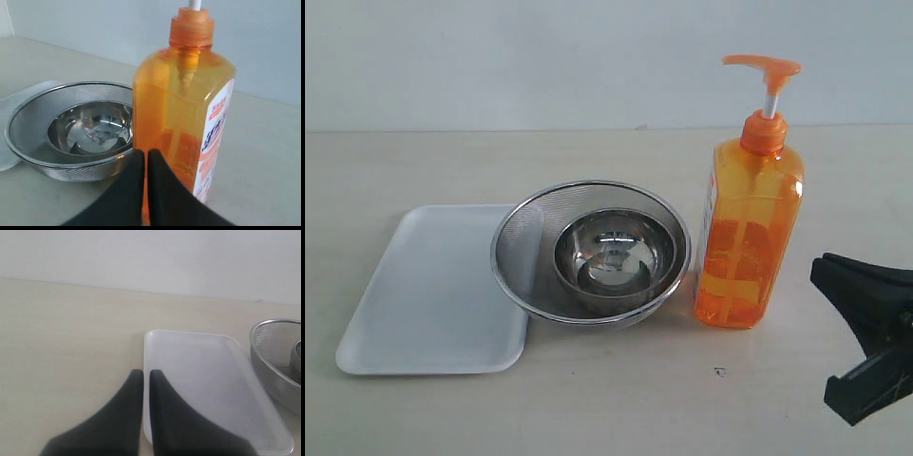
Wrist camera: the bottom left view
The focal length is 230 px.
Judging by eye, the spot at (x=139, y=388) is 9.3 centimeters from the camera.
Judging by eye, the tray at (x=211, y=385) is 37.4 centimeters from the camera.
Judging by eye, the spot at (x=122, y=282) is 62.5 centimeters from the camera.
Judging by eye, the spot at (x=148, y=403) is 10.4 centimeters from the camera.
Judging by eye, the spot at (x=23, y=362) is 36.9 centimeters from the camera.
Judging by eye, the spot at (x=293, y=341) is 42.3 centimeters from the camera.
The spot at (x=30, y=419) sits 28.9 centimeters from the camera.
A string stretched from the tray at (x=211, y=385) to the spot at (x=122, y=282) would measure 37.6 centimeters.
